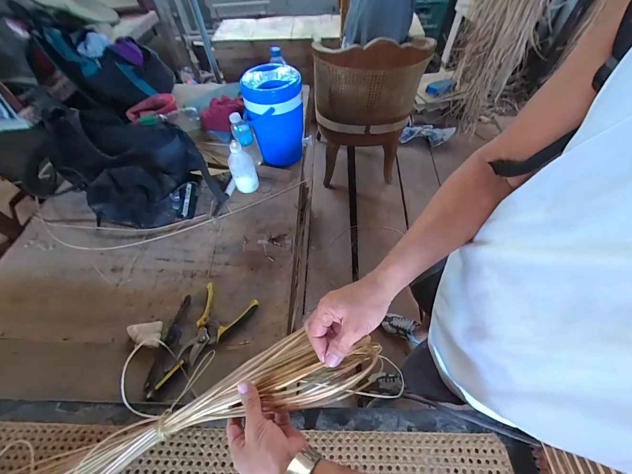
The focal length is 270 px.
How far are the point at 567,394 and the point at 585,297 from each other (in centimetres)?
8.4

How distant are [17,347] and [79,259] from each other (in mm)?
226

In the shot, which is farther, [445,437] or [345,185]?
[345,185]

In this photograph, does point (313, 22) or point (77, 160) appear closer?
point (77, 160)

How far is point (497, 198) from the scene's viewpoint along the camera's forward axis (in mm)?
358

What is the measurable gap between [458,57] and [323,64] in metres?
1.21

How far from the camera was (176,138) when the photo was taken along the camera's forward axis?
2.628 feet

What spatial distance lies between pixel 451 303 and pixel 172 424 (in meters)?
0.48

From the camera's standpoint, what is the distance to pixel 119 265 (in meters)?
0.72

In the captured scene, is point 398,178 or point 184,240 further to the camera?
point 398,178

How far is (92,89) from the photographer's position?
1073mm

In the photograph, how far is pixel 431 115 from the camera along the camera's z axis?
201.0 cm

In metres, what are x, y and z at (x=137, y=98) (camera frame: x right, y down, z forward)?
(-0.755, -0.585, 1.132)

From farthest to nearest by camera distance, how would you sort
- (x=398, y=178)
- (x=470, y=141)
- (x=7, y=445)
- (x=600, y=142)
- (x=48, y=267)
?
(x=470, y=141) > (x=398, y=178) > (x=48, y=267) > (x=7, y=445) > (x=600, y=142)

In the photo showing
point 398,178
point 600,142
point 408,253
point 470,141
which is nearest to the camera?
point 600,142

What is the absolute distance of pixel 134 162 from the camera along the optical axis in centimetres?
83.6

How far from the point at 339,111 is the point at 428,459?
134.5cm

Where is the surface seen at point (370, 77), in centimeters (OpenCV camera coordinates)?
(24.0, -70.7, 118.4)

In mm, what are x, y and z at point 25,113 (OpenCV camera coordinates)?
(-985, -416, 905)

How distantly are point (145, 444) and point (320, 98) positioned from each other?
138.8 centimetres

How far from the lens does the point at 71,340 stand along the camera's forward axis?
24.23 inches

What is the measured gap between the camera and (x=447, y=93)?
1929 mm

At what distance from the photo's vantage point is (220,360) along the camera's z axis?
573 mm
